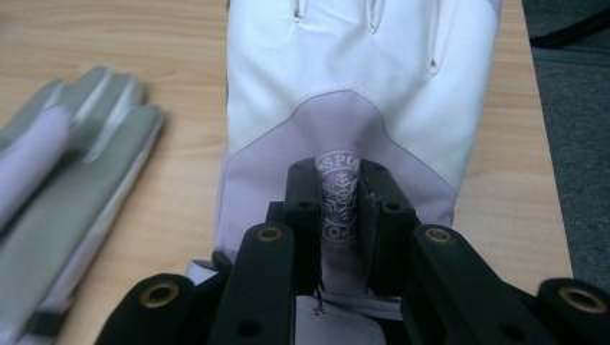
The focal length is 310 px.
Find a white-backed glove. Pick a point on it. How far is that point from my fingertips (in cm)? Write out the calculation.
Where the fingertips would meet: pixel (329, 190), depth ≈ 11.2 cm
White-backed glove: pixel (358, 75), depth ≈ 11.1 cm
Forward = object depth - fingertip depth = 11.1 - 11.2 = -0.1 cm
Right of the fingertips ≈ 1.0 cm
Down from the fingertips ≈ -4.1 cm
Straight-line distance = sqrt(forward^2 + right^2 + down^2) = sqrt((-0.1)^2 + 1.0^2 + (-4.1)^2) = 4.2 cm
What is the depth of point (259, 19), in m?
0.138
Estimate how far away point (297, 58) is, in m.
0.116
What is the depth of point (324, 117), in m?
0.103
